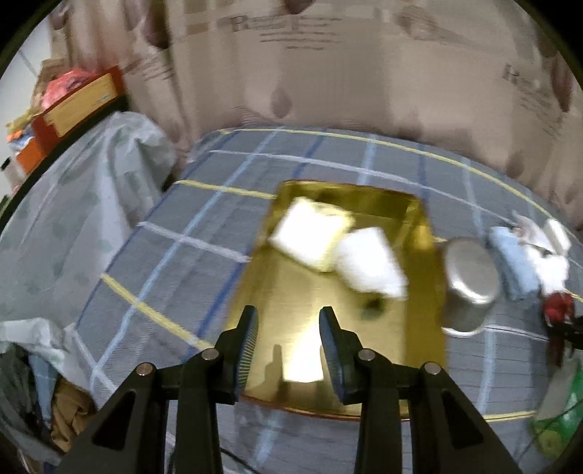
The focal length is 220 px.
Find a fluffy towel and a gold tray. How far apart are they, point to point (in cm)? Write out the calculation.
Fluffy towel: at (310, 229), depth ~ 23.8 cm
Gold tray: at (288, 376), depth ~ 17.7 cm
Offset in the image plane ~ 13.6 cm
Depth offset = 23.8 - 17.7 = 6.1 cm
Distance = sqrt(offset in the image plane**2 + depth offset**2) = sqrt(13.6**2 + 6.1**2) = 14.9 cm
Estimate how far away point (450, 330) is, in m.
0.179
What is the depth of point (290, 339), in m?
0.198
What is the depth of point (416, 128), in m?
0.343
